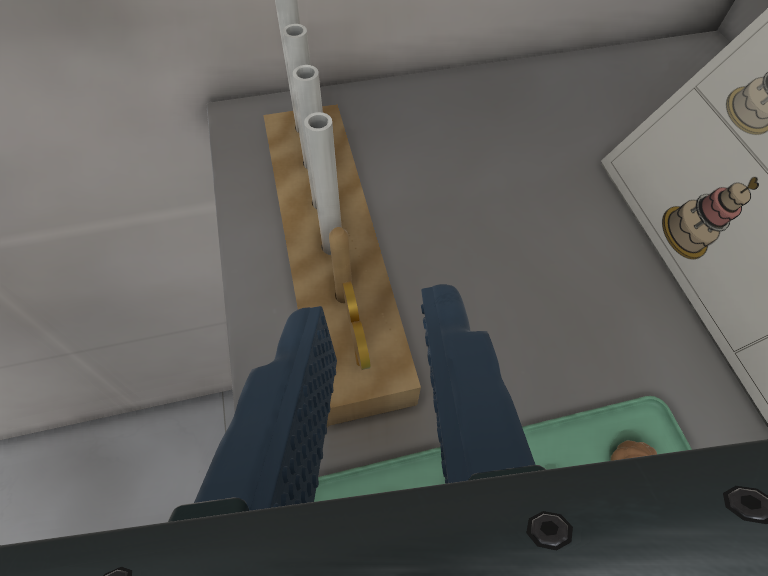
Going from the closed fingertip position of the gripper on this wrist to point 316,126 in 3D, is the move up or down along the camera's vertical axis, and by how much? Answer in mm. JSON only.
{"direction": "up", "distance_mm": 107}

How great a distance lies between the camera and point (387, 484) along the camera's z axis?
333 millimetres

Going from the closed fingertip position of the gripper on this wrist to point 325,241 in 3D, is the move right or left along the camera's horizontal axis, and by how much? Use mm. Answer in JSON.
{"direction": "left", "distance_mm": 42}

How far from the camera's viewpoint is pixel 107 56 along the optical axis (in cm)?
47.6

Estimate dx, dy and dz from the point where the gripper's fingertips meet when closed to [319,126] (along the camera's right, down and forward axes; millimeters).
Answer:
(-37, -107, 151)

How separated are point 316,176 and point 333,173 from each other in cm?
1.1

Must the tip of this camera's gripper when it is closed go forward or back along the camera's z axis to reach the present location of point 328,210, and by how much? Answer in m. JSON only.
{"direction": "forward", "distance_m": 0.196}

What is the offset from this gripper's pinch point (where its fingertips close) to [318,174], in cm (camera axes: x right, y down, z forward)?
(-3.9, -8.2, 16.8)

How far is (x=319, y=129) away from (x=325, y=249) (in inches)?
4.59

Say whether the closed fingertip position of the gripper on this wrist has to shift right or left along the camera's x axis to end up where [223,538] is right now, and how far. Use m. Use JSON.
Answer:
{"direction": "left", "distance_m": 0.018}

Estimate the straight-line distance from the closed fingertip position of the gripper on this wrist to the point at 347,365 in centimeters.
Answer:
19.7

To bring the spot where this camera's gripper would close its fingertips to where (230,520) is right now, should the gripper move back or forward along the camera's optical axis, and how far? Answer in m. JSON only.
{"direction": "back", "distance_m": 0.088}

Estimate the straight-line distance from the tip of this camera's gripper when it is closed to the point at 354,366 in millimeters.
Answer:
196

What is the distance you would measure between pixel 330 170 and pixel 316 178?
12 mm

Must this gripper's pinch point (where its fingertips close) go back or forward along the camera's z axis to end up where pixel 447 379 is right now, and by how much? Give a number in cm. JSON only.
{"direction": "back", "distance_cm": 4.8}

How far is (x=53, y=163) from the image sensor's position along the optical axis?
0.558 metres

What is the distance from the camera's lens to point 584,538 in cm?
5.3

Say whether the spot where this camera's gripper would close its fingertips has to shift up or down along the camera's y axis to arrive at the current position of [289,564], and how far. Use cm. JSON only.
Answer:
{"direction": "down", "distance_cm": 2.0}

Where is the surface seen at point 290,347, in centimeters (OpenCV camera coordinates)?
(-2.4, 1.5, 12.9)

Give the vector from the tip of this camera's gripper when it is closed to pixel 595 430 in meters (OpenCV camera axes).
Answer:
(0.149, 0.088, 0.202)
